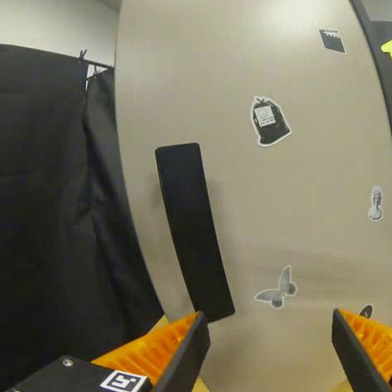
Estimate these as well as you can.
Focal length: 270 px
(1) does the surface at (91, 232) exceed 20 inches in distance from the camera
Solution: Yes.
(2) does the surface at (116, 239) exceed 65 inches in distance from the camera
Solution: No.
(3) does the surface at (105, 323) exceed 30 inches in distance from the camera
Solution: Yes.
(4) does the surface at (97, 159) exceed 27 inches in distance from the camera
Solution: Yes.
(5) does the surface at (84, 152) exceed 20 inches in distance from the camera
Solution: Yes.
